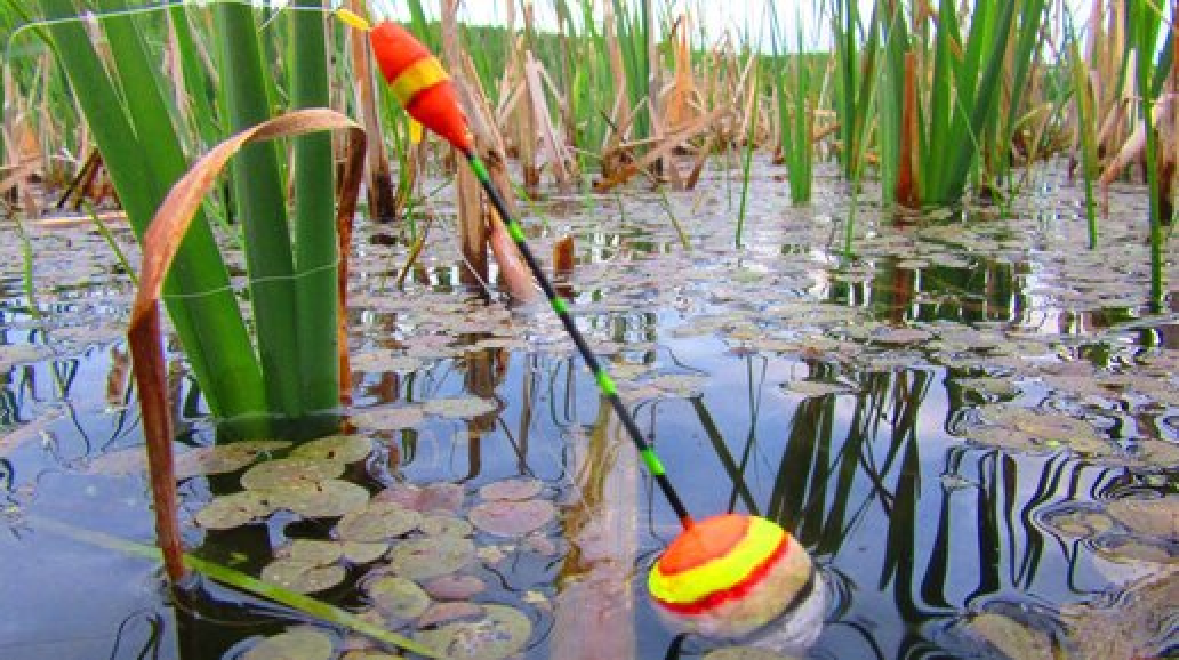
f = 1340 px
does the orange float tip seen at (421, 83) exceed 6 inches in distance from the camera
yes
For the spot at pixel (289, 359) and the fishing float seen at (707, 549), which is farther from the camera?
the spot at pixel (289, 359)
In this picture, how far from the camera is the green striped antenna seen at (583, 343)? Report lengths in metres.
0.285 metres
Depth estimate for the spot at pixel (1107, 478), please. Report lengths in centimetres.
36.5 centimetres
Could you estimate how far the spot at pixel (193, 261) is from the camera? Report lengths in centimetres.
38.5 centimetres
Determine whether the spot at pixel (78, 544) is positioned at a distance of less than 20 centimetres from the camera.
no
